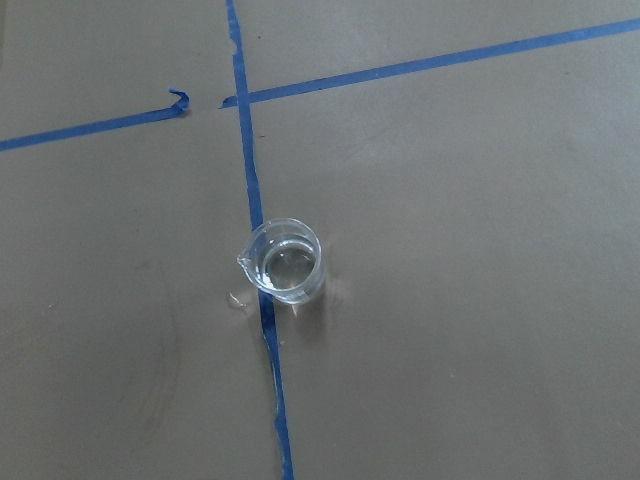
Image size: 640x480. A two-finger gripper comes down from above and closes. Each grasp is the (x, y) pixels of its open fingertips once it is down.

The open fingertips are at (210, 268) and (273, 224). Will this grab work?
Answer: No

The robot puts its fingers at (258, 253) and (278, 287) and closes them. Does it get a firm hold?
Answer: No

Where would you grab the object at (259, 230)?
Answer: [[243, 227], [294, 316]]

